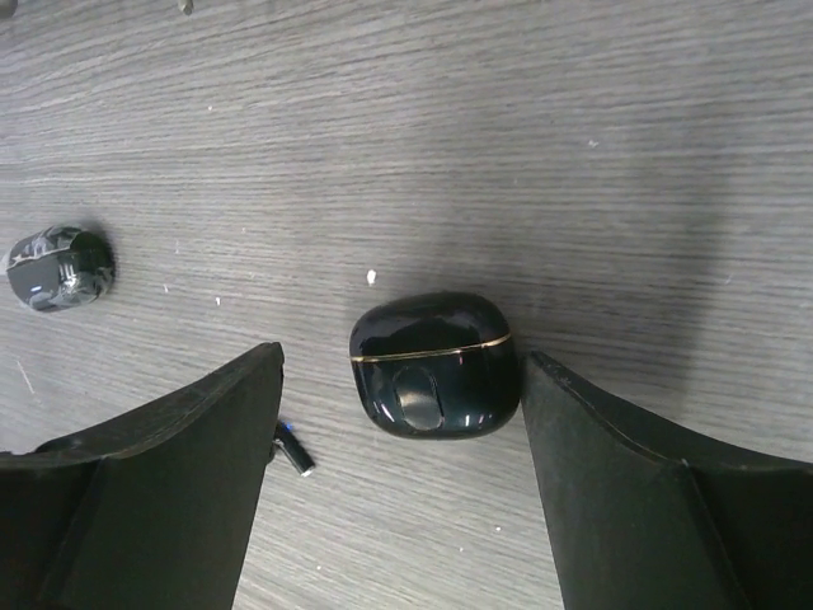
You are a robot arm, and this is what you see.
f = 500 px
[request] Find the distance between the glossy black oval charging case at <436, 365> and the camera.
[1] 211 mm
[2] 137 mm
[3] 324 mm
[reply] [2]
[request] Confirm or deny: the glossy black oval charging case at <436, 365> is wider than 80 mm.
[1] Yes
[2] No
[reply] [2]
